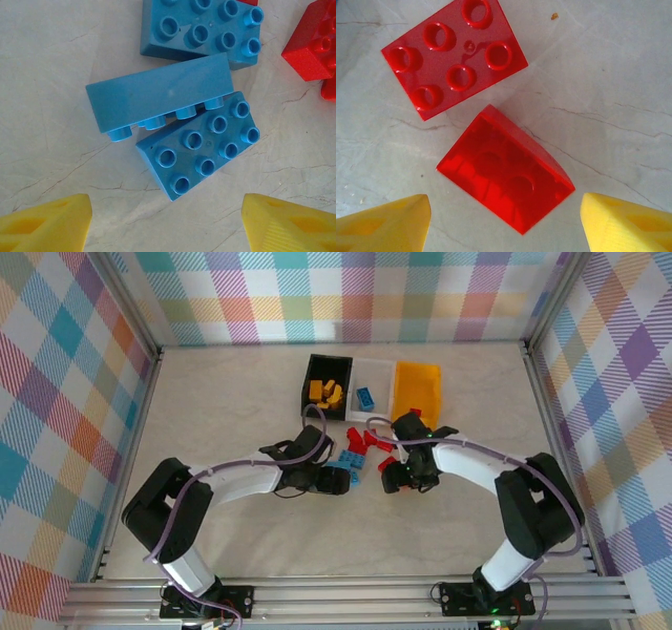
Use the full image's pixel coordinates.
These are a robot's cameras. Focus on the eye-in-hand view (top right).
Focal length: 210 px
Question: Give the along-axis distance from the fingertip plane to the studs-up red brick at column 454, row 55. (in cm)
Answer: 1.2 cm

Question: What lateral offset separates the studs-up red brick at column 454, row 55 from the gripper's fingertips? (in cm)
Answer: 1.9 cm left

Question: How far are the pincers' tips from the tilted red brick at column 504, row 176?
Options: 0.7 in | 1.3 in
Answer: 0.7 in

